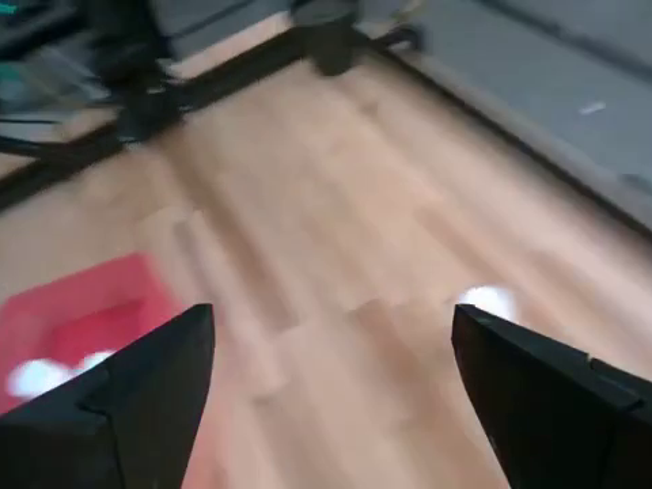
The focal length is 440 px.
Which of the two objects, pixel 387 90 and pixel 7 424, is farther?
pixel 387 90

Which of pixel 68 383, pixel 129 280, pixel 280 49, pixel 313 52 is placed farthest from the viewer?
pixel 280 49

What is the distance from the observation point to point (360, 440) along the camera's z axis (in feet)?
1.28

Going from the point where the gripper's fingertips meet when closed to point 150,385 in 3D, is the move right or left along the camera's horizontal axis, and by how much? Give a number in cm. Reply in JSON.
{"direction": "left", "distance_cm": 3.1}

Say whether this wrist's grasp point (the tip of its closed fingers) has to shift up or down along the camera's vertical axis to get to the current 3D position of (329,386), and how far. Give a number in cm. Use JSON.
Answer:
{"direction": "down", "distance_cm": 11.7}

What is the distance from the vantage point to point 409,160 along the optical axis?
57.4 centimetres

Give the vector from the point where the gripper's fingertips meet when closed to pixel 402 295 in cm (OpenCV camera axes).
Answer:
(7.5, 3.4, 35.5)

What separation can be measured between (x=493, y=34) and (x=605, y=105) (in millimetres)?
785

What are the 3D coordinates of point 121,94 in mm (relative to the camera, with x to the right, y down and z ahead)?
(-319, -234, 665)

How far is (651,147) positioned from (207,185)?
1.92 meters

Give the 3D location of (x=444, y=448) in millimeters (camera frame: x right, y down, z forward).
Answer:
(99, 171, 374)

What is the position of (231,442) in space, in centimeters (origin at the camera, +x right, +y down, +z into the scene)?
(-8.9, 18.5, 40.7)

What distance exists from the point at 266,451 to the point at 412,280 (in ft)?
0.73

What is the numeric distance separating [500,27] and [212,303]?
8.627ft

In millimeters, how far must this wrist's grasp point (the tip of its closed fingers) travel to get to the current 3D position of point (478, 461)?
322

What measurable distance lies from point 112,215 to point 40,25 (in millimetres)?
651

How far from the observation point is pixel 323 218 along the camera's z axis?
1.792 feet

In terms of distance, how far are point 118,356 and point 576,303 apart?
445 mm

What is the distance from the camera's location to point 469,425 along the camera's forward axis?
38.1 cm

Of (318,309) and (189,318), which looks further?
(318,309)

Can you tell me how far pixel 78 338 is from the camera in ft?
1.66

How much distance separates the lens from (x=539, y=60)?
228.7 cm

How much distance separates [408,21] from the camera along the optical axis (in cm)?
71.9

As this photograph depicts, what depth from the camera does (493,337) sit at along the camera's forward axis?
0.09m

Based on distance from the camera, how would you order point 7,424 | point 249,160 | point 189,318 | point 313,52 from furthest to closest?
point 313,52 → point 249,160 → point 189,318 → point 7,424

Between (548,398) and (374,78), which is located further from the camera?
(374,78)

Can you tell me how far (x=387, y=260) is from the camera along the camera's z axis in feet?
1.62
